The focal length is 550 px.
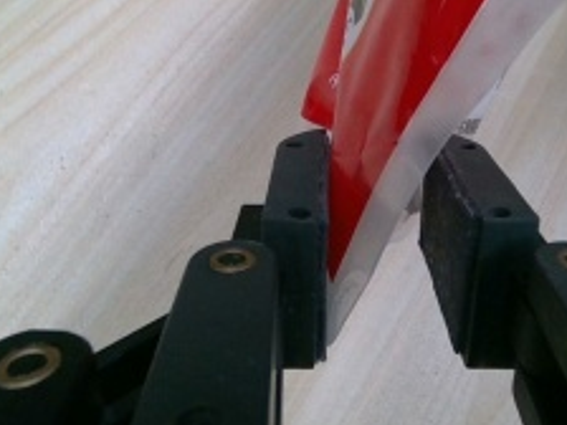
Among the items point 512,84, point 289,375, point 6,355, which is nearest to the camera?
point 6,355

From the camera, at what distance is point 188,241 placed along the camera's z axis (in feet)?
0.61

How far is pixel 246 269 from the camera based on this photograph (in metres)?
0.07

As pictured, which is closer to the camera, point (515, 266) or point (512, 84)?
point (515, 266)

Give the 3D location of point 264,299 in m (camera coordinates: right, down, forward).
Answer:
(-0.002, 0.011, 0.069)

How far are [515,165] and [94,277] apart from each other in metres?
0.16

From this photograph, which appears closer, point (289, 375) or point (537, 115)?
point (289, 375)

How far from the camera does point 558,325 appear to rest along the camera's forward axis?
0.06 meters

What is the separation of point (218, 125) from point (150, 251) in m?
0.05

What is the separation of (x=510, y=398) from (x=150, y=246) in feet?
0.42

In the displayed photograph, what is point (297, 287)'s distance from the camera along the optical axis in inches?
3.31

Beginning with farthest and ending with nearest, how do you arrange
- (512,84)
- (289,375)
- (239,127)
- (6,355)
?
(512,84) > (239,127) > (289,375) > (6,355)

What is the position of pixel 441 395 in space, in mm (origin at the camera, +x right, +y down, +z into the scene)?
(52, 60, 179)

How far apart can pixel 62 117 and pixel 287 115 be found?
7.8cm

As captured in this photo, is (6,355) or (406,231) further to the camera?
(406,231)

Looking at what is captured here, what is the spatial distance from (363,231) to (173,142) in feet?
0.39

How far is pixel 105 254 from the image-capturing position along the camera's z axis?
183mm

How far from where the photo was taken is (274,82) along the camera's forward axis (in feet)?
0.69

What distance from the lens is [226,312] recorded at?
6.8cm

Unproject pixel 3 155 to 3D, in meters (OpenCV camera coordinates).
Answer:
(-0.091, -0.019, 0.189)

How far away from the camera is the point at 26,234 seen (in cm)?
18.2

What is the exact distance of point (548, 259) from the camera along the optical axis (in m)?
0.07
